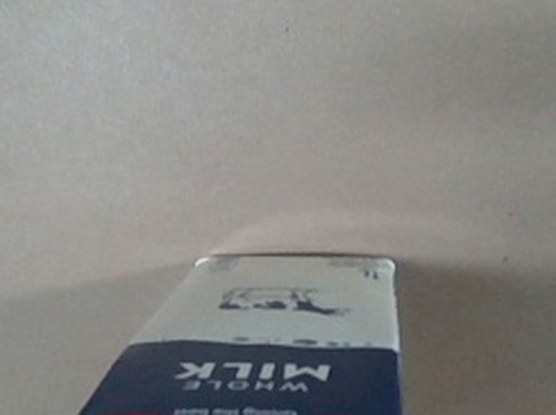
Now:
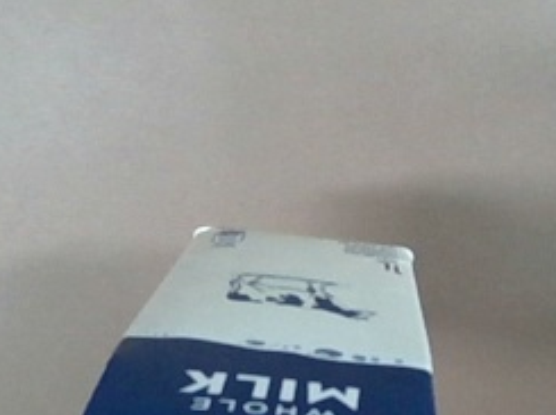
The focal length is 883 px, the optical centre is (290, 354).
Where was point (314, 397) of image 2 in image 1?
moved
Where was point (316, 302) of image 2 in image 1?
moved
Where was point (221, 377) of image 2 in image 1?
moved
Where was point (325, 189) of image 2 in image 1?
out of view
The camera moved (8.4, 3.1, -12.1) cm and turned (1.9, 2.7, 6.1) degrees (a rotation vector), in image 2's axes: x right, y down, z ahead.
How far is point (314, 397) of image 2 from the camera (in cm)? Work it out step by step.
In image 1: it moved, so can't triangulate
Depth by eye ≈ 17.7 cm
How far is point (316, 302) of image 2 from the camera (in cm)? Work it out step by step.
In image 1: it moved, so can't triangulate
Depth by eye ≈ 22.7 cm
